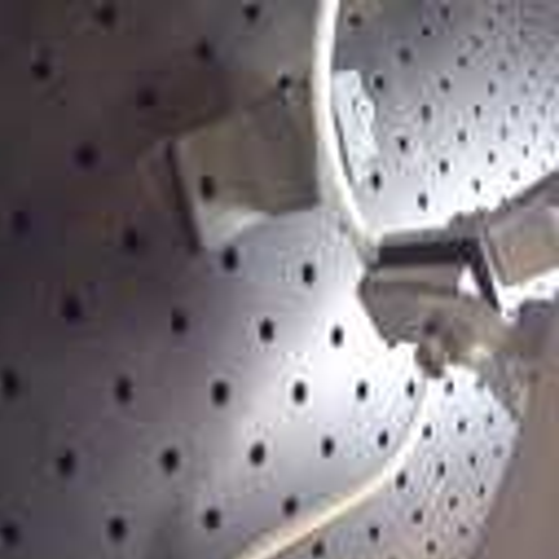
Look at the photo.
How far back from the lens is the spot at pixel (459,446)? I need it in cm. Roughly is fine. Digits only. 25
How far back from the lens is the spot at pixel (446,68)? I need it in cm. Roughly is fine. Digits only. 23
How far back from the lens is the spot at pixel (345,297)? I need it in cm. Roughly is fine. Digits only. 19
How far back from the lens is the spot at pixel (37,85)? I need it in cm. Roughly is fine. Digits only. 12
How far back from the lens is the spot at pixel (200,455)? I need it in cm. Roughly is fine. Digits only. 15
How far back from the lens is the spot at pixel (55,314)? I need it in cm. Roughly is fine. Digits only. 12
